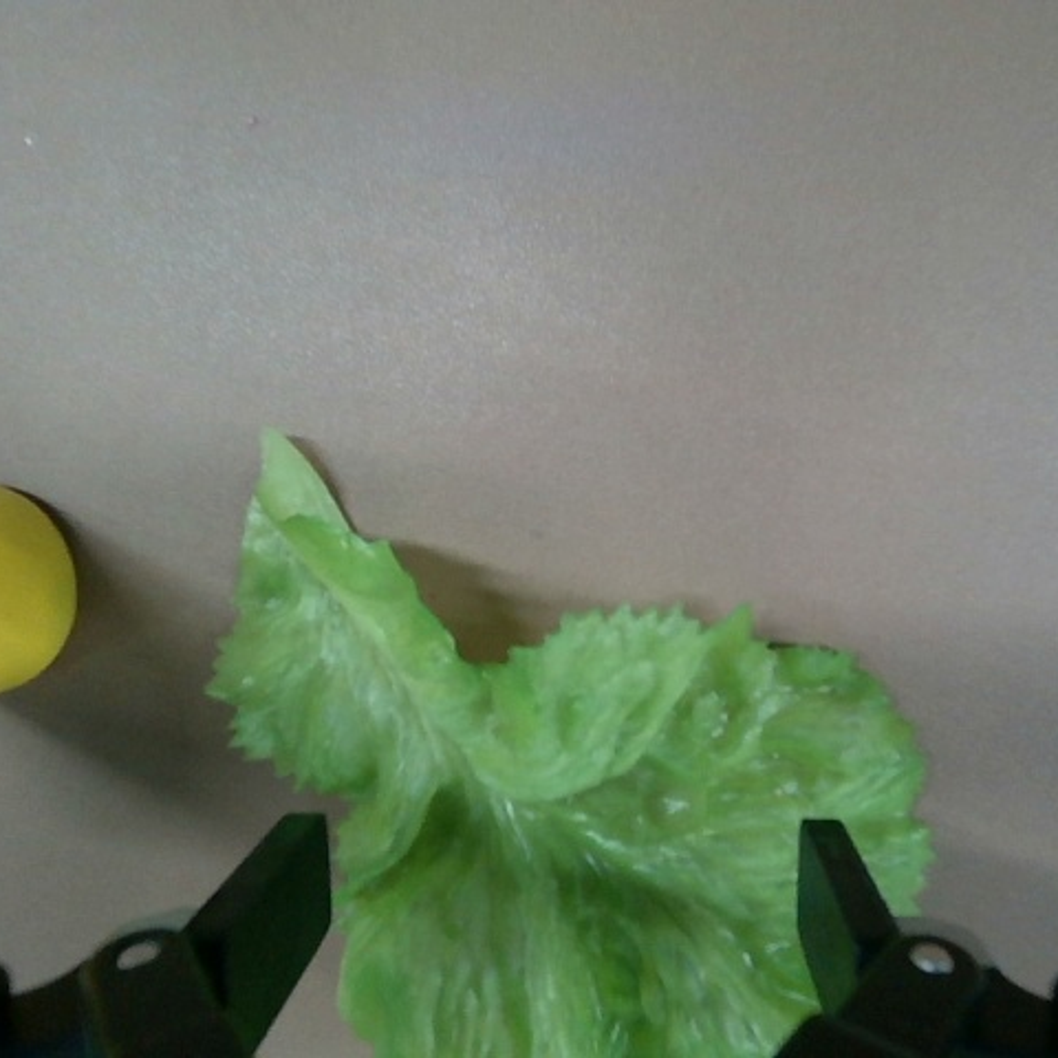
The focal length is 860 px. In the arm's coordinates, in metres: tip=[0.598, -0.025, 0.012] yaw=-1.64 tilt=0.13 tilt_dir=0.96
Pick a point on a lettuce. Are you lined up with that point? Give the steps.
Lettuce: pixel (580, 860)
Spot straight below the gripper: (577, 828)
Error right in the image ≈ 0.001 m
Error up in the image ≈ -0.007 m
Image right, in the arm's axes = (cos(yaw), sin(yaw)) = (cos(-1.64), sin(-1.64)) = (-0.069, -0.998)
Image up, in the arm's axes = (-sin(yaw), cos(yaw)) = (0.998, -0.069)
Move = error right × image right + error up × image up = 0.001 × (-0.069, -0.998) + (-0.007) × (0.998, -0.069) = (-0.007, -0.001) m
Goal = tip + move = (0.598, -0.025) + (-0.007, -0.001) = (0.591, -0.026) m
Distance to move = √((-0.007)² + (-0.001)²) = 0.007 m
Lined up (within 0.02 m)? 0.007 < 0.02, so yes
